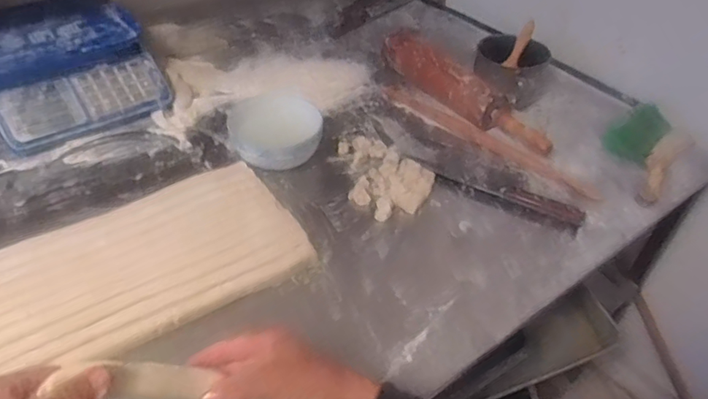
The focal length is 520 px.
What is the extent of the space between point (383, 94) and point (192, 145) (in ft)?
1.334

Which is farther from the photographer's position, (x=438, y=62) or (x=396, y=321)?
(x=438, y=62)

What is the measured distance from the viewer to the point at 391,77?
1.133 metres

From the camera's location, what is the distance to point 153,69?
986 millimetres

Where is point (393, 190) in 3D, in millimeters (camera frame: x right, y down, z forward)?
(63, -15, 834)

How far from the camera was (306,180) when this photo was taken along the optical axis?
2.865 feet

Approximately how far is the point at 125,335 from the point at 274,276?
18.6cm

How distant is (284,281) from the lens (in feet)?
2.301

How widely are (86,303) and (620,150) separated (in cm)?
92.6

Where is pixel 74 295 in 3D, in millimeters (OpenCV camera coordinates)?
(-340, 116, 658)

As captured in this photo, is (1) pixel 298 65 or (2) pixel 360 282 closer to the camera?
(2) pixel 360 282

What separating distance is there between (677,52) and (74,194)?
111.1 centimetres

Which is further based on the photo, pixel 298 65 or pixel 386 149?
pixel 298 65

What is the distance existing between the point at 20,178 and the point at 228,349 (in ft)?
1.893

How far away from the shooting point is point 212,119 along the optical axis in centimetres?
99.2

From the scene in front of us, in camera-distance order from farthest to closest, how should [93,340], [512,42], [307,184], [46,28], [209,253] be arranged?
1. [512,42]
2. [46,28]
3. [307,184]
4. [209,253]
5. [93,340]

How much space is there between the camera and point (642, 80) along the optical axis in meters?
1.141

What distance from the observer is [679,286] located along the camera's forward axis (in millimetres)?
1293

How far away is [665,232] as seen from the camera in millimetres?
1250

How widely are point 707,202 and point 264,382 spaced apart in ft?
3.621

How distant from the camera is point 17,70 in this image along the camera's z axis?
2.931 feet

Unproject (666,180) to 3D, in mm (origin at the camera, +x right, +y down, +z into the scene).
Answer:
(569, -34, 918)

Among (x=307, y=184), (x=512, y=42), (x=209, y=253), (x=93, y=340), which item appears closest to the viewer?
(x=93, y=340)
